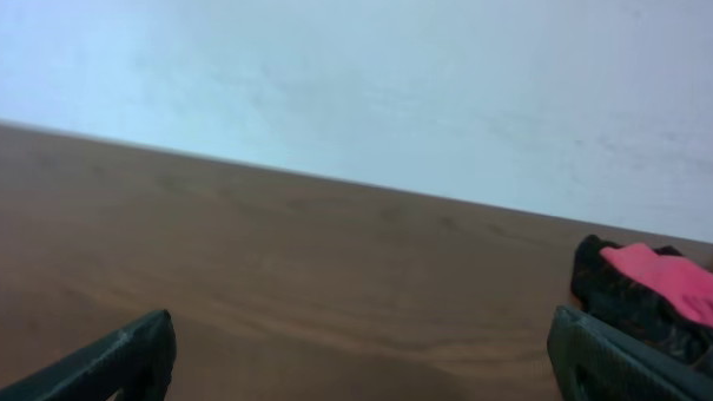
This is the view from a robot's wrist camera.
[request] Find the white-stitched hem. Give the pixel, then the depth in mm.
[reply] can't see any white-stitched hem
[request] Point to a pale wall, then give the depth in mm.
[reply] (396, 71), 560 mm
